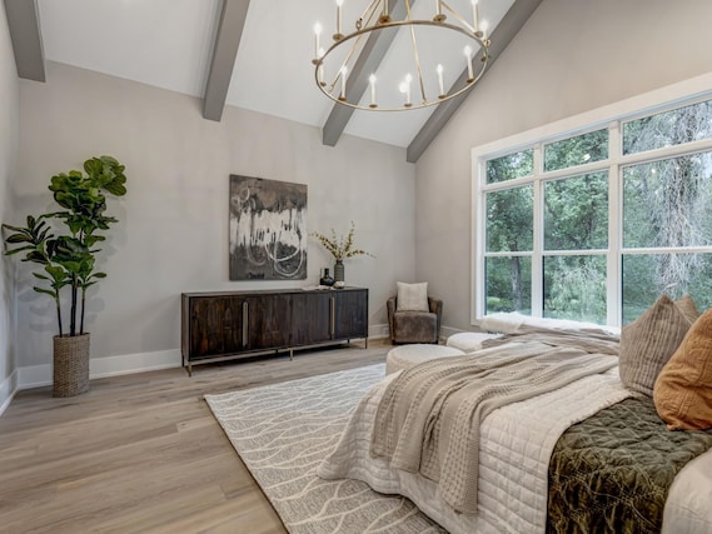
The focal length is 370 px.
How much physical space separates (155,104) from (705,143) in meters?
5.35

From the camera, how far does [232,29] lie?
3657 millimetres

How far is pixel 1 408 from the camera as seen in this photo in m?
2.92

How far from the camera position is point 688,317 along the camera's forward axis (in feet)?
6.29

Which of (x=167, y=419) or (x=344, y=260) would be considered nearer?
(x=167, y=419)

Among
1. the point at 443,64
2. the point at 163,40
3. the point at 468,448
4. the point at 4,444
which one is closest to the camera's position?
the point at 468,448

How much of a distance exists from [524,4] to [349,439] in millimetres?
5029

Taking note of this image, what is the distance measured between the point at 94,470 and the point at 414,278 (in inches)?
189

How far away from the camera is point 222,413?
2.86m

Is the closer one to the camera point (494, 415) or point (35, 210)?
point (494, 415)

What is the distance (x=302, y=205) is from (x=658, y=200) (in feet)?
12.8

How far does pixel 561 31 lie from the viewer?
4.12 meters

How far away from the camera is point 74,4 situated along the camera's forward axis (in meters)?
3.35

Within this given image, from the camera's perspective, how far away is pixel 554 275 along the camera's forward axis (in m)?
4.40

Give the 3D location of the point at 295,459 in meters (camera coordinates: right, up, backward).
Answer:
(-0.36, -1.14, -2.21)

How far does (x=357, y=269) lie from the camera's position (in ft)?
18.3

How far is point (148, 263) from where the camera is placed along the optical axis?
13.3 ft

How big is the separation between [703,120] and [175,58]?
5078 millimetres

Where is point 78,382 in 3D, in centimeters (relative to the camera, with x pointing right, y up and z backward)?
(-242, -100, -325)

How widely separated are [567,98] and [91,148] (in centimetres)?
508

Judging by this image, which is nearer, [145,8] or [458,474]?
[458,474]

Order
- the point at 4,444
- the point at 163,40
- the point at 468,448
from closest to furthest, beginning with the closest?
the point at 468,448 → the point at 4,444 → the point at 163,40

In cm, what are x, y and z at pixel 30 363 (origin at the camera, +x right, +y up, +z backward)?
(-307, -91, -353)
